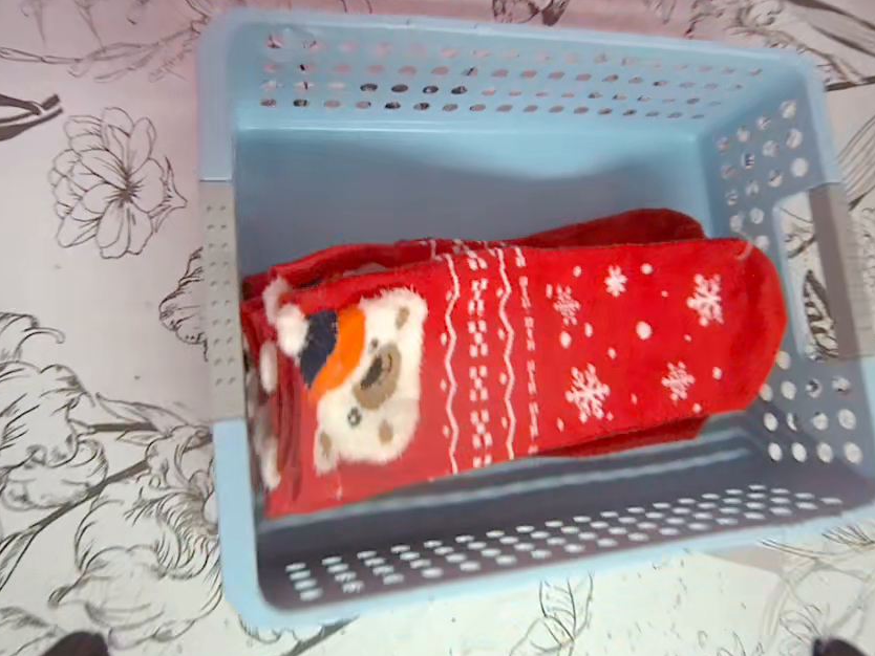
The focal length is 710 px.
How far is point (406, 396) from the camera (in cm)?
26.2
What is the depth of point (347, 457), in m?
0.25
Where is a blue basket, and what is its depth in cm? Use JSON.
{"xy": [379, 127], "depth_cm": 35.6}
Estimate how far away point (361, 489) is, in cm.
25.3
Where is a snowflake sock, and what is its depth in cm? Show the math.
Location: (476, 354)
Edge pixels: (493, 244), (535, 454)
Apparent size = √((535 − 493)² + (454 − 244)²) = 214 px
Physical size ≈ 8.3 cm
Distance = focal length × physical size ÷ apparent size = 710 × 8.3 ÷ 214 = 27.5 cm
